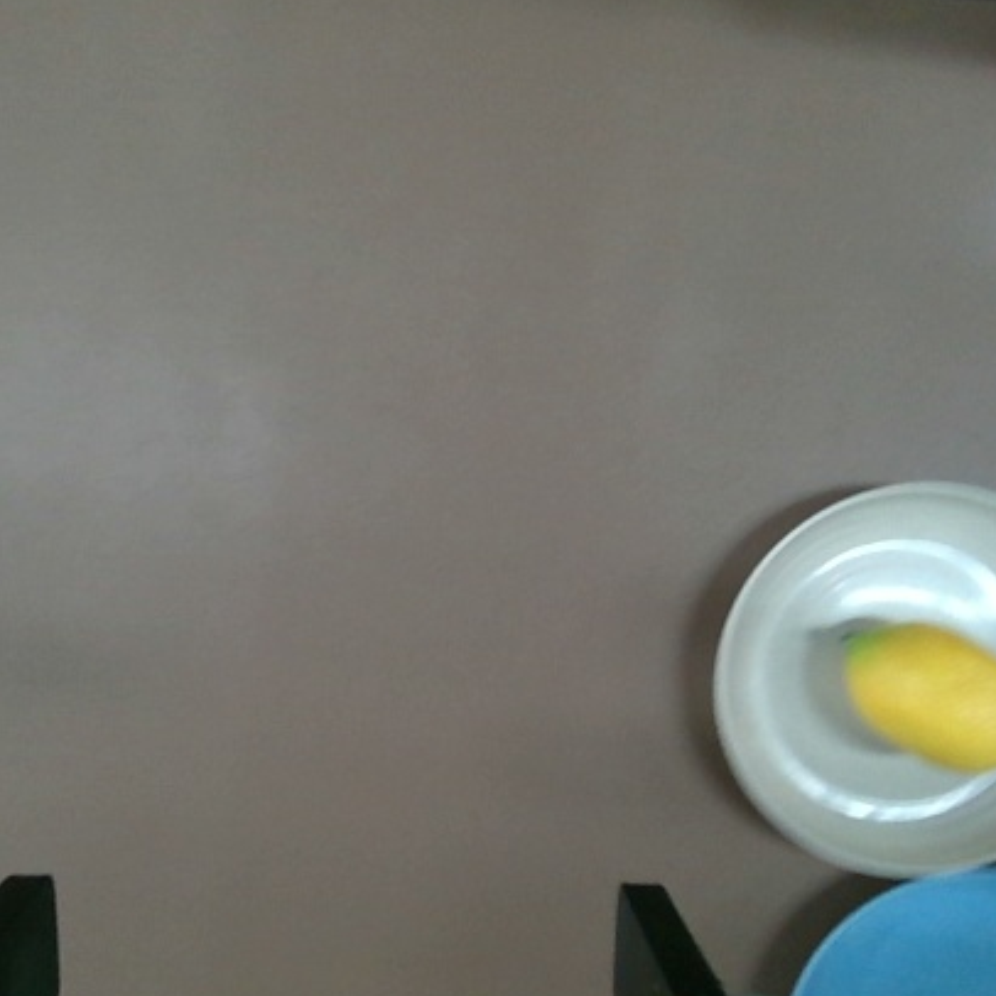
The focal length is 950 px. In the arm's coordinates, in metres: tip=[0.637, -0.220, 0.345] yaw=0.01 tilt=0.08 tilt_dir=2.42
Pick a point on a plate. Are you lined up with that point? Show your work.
Plate: at (970, 560)
Spot straight below the gripper: (421, 664)
Gap right in the picture ≈ 0.280 m
Gap up in the picture ≈ 0.050 m
Picture right, in the arm's axes = (cos(yaw), sin(yaw)) = (cos(0.01), sin(0.01)) = (1.000, 0.010)
Picture up, in the arm's axes = (-sin(yaw), cos(yaw)) = (-0.010, 1.000)
Move = gap right · picture right + gap up · picture up = 0.280 · (1.000, 0.010) + 0.050 · (-0.010, 1.000) = (0.280, 0.053) m
Target = tip + move = (0.637, -0.220) + (0.280, 0.053) = (0.917, -0.167) m
Length of the move = √(0.280² + 0.053²) = 0.285 m
Lined up (within 0.02 m)? 0.285 ≥ 0.02, so no
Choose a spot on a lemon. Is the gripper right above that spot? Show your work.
Lemon: at (933, 693)
Spot straight below the gripper: (421, 664)
Gap right in the picture ≈ 0.237 m
Gap up in the picture ≈ -0.008 m
Picture right, in the arm's axes = (cos(yaw), sin(yaw)) = (cos(0.01), sin(0.01)) = (1.000, 0.010)
Picture up, in the arm's axes = (-sin(yaw), cos(yaw)) = (-0.010, 1.000)
Move = gap right · picture right + gap up · picture up = 0.237 · (1.000, 0.010) + (-0.008) · (-0.010, 1.000) = (0.237, -0.006) m
Target = tip + move = (0.637, -0.220) + (0.237, -0.006) = (0.874, -0.226) m
Length of the move = √(0.237² + (-0.006)²) = 0.237 m
Lined up (within 0.02 m)? 0.237 ≥ 0.02, so no
